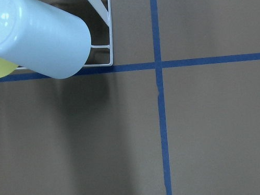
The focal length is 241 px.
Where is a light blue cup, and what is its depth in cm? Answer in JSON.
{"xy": [38, 35], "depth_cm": 20.7}
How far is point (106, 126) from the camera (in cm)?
35.8
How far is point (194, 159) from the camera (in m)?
0.357
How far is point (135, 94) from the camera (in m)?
0.356
